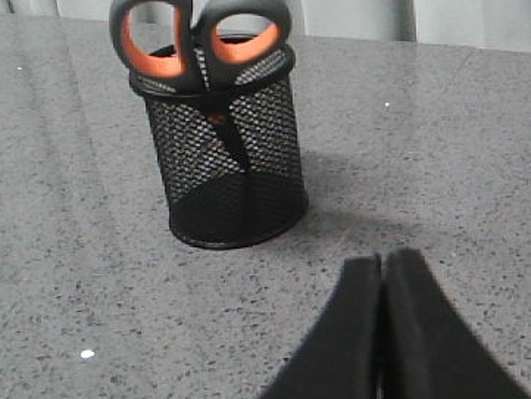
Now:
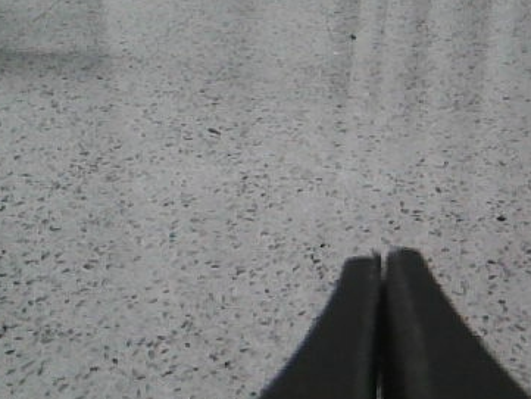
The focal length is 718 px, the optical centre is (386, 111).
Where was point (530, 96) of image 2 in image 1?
out of view
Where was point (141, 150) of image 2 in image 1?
hidden
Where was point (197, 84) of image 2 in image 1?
[530, 282]
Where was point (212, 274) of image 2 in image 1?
out of view
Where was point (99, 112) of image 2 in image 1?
hidden
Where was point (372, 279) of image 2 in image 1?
on the gripper
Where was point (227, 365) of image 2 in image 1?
out of view
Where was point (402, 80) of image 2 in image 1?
out of view
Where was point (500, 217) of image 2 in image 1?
out of view
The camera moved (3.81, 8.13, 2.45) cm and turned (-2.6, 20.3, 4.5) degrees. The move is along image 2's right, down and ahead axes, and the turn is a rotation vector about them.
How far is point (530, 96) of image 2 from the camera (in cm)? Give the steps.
Same point in image 1: out of view, so can't triangulate
Depth by eye ≈ 34.4 cm
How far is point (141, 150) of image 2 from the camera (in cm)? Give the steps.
Same point in image 1: hidden, so can't triangulate
Depth by eye ≈ 29.2 cm
